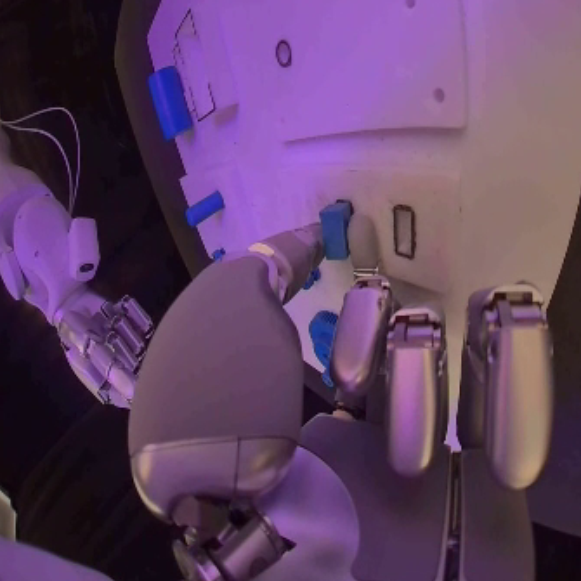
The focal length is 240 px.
> what is distance of the small blue peg seen at [335, 229] to the camera
Use m. Use a full sentence.
The photo places the small blue peg seen at [335, 229] at a depth of 0.12 m.
> What's the distance to the spot at pixel [463, 261] from the camera position in m? Use a full sentence.
The camera sees the spot at pixel [463, 261] at a depth of 0.10 m.
> Is the spot at pixel [285, 155] in excess of 0.2 m from the lens? True or false?
False.
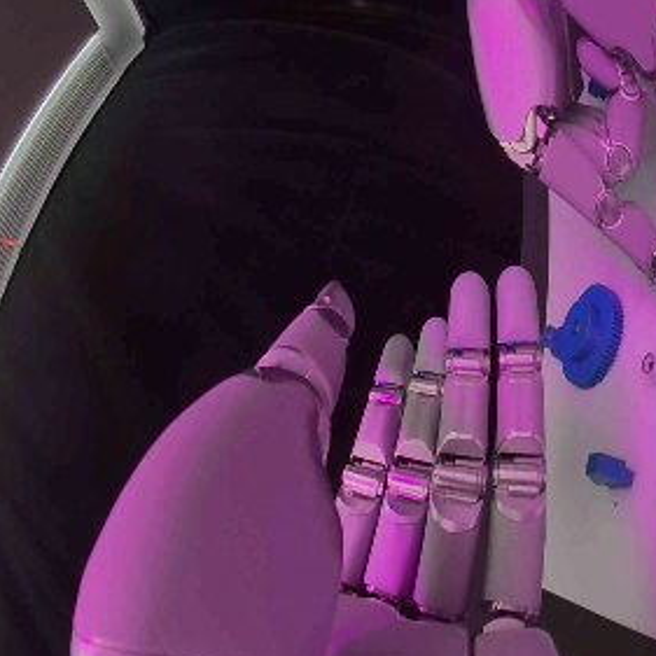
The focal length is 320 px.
> what is distance of the spot at pixel [449, 260] to the camera
Use m. Use a full sentence.
The photo places the spot at pixel [449, 260] at a depth of 0.64 m.
> What's the distance to the spot at pixel [542, 225] from the camera position in m? Use a full sentence.
The camera sees the spot at pixel [542, 225] at a depth of 0.33 m.
> Is the spot at pixel [57, 358] in excess of 2 m from the lens? True or false?
False.
